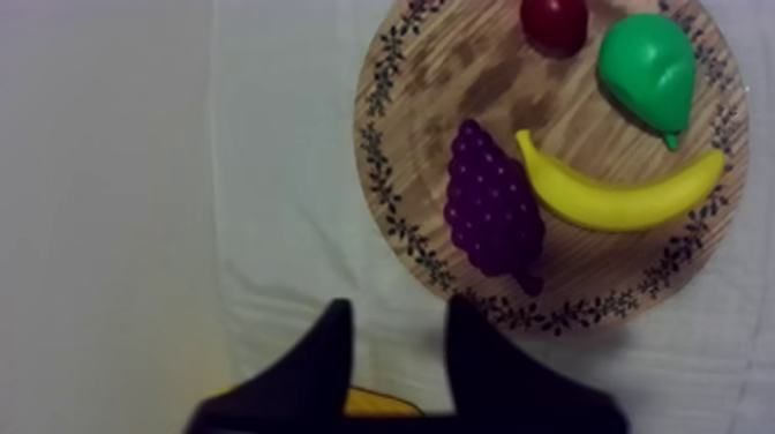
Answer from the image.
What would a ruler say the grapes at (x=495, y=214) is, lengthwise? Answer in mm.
121 mm.
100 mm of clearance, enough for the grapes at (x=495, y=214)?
Yes.
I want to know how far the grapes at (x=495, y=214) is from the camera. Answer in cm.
31 cm.
